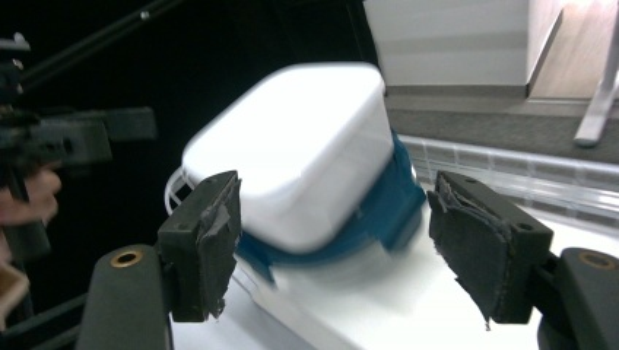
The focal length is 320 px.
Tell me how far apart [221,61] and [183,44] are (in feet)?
0.542

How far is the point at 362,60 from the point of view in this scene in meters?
1.444

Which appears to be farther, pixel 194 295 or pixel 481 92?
pixel 481 92

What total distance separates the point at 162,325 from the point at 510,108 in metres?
1.664

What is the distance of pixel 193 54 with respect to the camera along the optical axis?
3.969 ft

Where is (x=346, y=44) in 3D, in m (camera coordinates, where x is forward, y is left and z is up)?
(1.394, -0.166, 0.574)

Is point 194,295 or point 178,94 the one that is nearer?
point 194,295

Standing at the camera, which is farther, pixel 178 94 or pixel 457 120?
pixel 457 120

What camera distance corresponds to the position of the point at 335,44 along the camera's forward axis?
1.413 m

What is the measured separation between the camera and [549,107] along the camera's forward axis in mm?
1317

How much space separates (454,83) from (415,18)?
0.379 m

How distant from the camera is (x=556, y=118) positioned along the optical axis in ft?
4.118

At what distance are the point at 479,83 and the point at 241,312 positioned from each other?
1501mm

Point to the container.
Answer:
[292,153]

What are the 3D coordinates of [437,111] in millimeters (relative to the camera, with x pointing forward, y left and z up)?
(1597, -647, 319)

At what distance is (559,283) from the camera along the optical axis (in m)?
0.062

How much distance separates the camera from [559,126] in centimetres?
122.7

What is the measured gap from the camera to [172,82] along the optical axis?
1.175 metres
